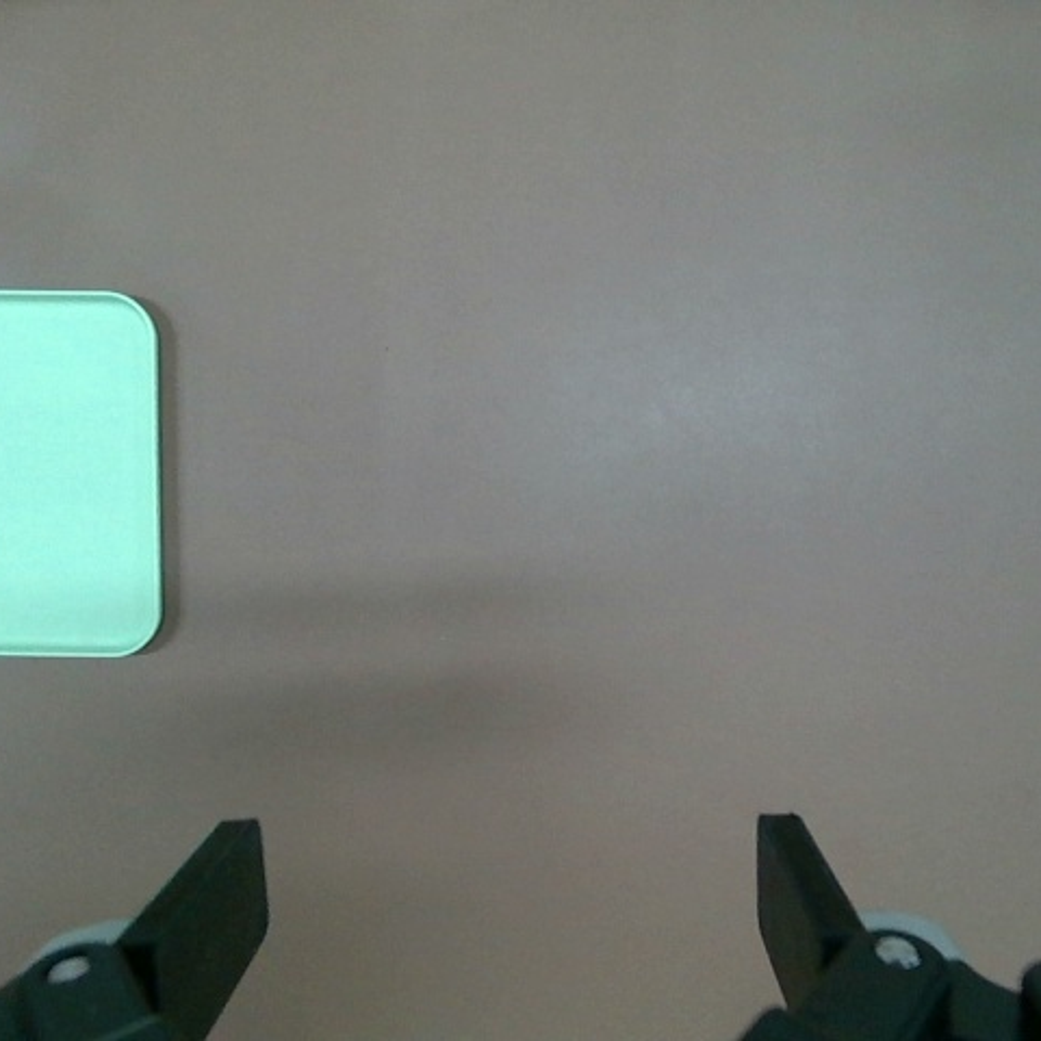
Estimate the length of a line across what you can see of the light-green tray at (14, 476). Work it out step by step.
Actual span ~ 26.4 cm
Opposite edges: (14, 293), (14, 653)
Apparent span = 653 - 293 = 360 px
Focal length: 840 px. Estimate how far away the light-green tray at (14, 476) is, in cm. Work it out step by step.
Depth = focal length * actual span / apparent span = 840 * 26.4 / 360 = 61.6 cm
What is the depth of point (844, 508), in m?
0.616
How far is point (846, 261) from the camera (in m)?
0.606
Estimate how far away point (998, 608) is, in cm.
62.0
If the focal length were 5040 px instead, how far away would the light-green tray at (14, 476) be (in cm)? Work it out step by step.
Depth = focal length * actual span / apparent span = 5040 * 26.4 / 360 = 369.6 cm
